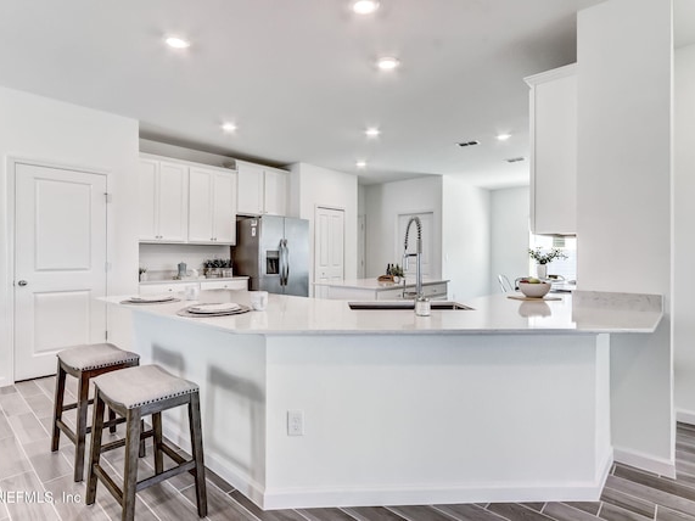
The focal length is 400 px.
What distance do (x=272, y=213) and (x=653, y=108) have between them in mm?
4735

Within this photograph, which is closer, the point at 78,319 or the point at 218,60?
the point at 218,60

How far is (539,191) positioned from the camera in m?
2.53

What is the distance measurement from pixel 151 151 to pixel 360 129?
262cm

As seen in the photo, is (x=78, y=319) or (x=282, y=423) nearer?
(x=282, y=423)

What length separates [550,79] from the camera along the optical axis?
2.48 m

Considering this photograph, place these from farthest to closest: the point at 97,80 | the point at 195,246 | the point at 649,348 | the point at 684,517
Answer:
the point at 195,246
the point at 97,80
the point at 649,348
the point at 684,517

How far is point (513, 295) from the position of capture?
10.1 feet

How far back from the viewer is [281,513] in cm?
174

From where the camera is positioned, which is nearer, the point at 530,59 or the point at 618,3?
the point at 618,3

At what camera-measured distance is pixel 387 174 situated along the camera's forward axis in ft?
23.5

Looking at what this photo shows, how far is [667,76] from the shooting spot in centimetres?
209

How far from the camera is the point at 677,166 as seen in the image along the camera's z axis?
2804 millimetres

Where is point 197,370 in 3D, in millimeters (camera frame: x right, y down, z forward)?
(-845, 620, 2214)

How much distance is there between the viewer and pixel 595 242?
7.48 ft

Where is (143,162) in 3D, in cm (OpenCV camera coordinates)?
(-232, -111, 443)

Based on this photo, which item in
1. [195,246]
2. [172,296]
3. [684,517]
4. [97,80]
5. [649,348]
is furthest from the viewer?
[195,246]

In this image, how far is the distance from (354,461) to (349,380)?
1.23 feet

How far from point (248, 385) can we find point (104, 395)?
61cm

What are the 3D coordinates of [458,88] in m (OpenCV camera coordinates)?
(0.95, -1.48, 3.45)

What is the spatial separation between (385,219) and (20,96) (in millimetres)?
5933

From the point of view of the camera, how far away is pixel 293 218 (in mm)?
5861

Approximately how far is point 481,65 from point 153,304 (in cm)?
286
